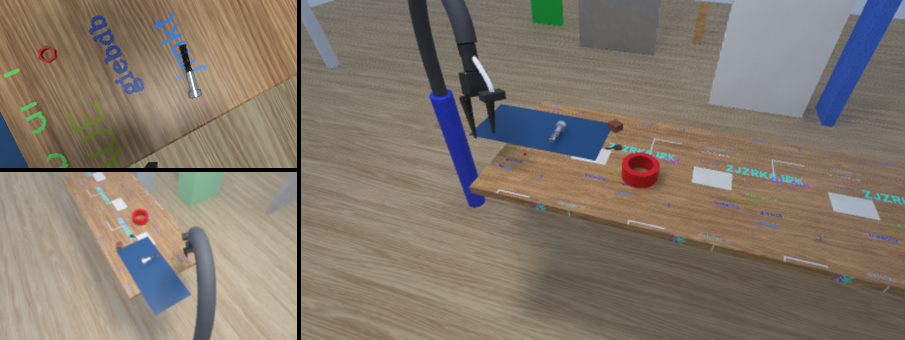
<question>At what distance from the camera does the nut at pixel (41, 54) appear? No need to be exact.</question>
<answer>About 22 cm.</answer>
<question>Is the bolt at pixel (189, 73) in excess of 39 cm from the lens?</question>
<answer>No.</answer>
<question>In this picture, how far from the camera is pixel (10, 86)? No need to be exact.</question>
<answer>About 22 cm.</answer>
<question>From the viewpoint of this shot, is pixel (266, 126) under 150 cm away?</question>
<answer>Yes.</answer>
